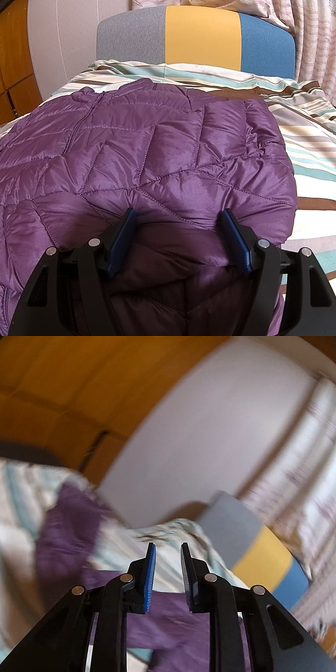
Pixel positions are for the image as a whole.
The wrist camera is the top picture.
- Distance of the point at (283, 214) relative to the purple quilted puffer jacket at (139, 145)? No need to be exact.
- 0.14 metres.
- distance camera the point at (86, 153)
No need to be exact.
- 0.14 metres.
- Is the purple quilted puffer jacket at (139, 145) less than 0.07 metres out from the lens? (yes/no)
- No.
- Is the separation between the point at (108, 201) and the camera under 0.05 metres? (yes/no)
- No.
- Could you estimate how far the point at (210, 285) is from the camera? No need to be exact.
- 0.08 metres.
